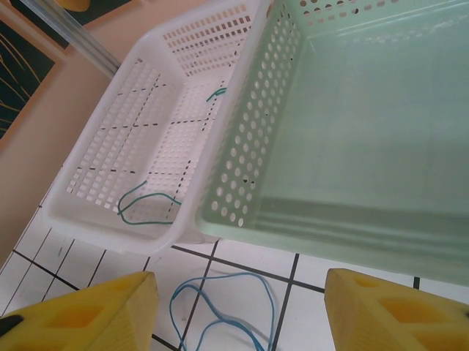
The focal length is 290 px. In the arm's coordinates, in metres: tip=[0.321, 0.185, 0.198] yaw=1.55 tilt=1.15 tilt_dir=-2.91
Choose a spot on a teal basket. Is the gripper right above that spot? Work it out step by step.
Teal basket: pixel (339, 164)
Going straight down, the gripper lands at: (359, 340)
Offset right in the image ≈ 0.022 m, ignoring height (the point only appears left of the landing spot because of the viewpoint)
Offset up in the image ≈ 0.160 m
Image right, in the arm's axes = (cos(yaw), sin(yaw)) = (cos(1.55), sin(1.55)) = (0.021, 1.000)
Image up, in the arm's axes = (-sin(yaw), cos(yaw)) = (-1.000, 0.021)
Move = offset right × image right + offset up × image up = 0.022 × (0.021, 1.000) + 0.160 × (-1.000, 0.021) = (-0.160, 0.025) m
Goal = tip + move = (0.321, 0.185) + (-0.160, 0.025) = (0.161, 0.210) m
Length of the move = √((-0.160)² + 0.025²) = 0.162 m
Lined up (within 0.02 m)? 0.162 ≥ 0.02, so no
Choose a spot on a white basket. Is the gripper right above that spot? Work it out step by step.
White basket: pixel (145, 133)
Going straight down, the gripper lands at: (359, 340)
Offset right in the image ≈ -0.262 m
Offset up in the image ≈ 0.325 m
Image right, in the arm's axes = (cos(yaw), sin(yaw)) = (cos(1.55), sin(1.55)) = (0.021, 1.000)
Image up, in the arm's axes = (-sin(yaw), cos(yaw)) = (-1.000, 0.021)
Move = offset right × image right + offset up × image up = -0.262 × (0.021, 1.000) + 0.325 × (-1.000, 0.021) = (-0.331, -0.255) m
Goal = tip + move = (0.321, 0.185) + (-0.331, -0.255) = (-0.010, -0.070) m
Length of the move = √((-0.331)² + (-0.255)²) = 0.418 m
Lined up (within 0.02 m)? 0.418 ≥ 0.02, so no
